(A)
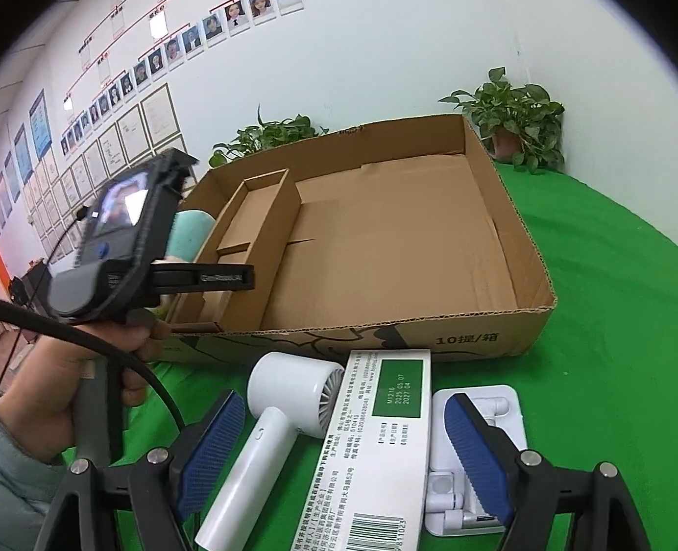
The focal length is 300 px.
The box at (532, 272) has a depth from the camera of 18.8 cm.
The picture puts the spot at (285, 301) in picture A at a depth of 30.0 cm.
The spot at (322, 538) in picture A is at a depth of 10.1 cm.
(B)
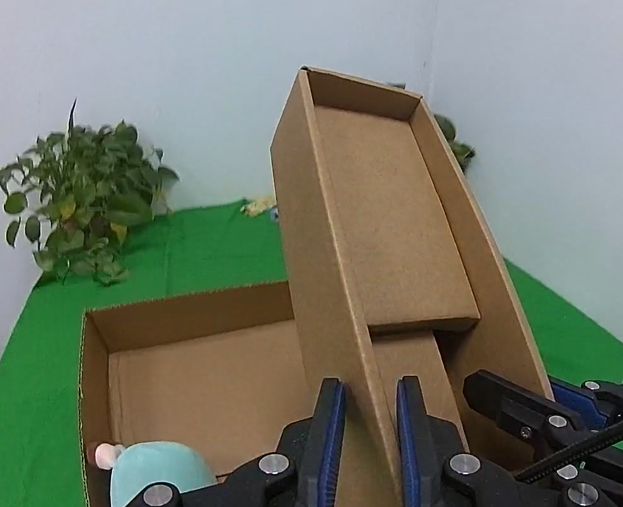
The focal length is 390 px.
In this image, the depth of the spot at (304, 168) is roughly 18.0 cm.
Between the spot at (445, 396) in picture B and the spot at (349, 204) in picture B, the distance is 10.2 cm.
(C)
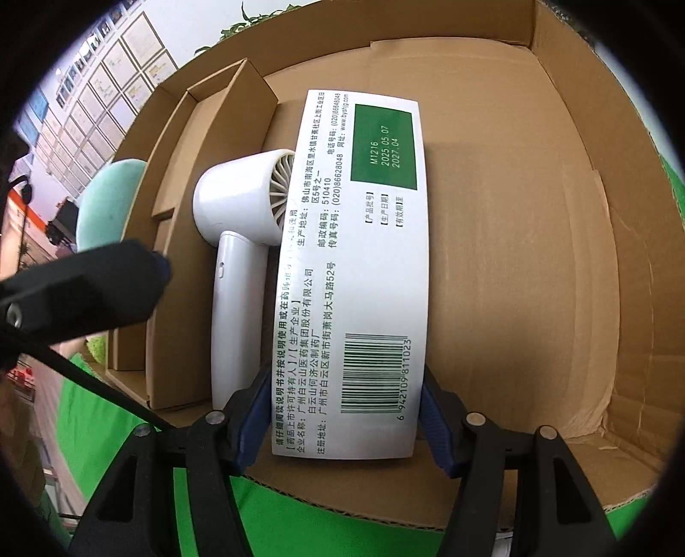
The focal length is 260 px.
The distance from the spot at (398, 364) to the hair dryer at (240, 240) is 9.5 cm.
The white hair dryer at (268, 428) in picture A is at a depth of 16.7 cm.
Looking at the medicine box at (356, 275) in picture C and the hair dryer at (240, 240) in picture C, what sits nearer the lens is the medicine box.
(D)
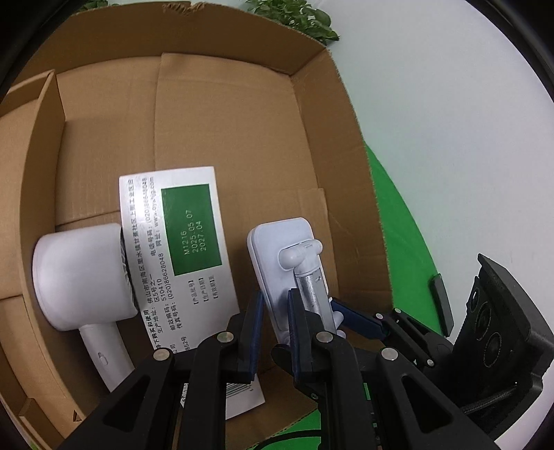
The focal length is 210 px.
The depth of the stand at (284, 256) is 13.1 cm.
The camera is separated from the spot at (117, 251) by 9.1 cm.
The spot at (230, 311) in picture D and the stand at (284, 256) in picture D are 5.1 cm apart.
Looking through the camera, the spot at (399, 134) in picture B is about 22.9 cm away.
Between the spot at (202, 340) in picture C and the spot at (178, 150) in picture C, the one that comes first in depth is the spot at (202, 340) in picture C.
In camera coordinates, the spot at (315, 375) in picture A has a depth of 18.1 cm.
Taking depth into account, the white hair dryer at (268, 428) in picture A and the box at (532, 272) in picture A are 21.2 cm apart.
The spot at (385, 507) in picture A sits 11.1 cm from the camera.
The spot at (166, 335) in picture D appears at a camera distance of 10.5 cm.
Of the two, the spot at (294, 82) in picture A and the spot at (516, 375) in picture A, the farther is the spot at (294, 82) in picture A.
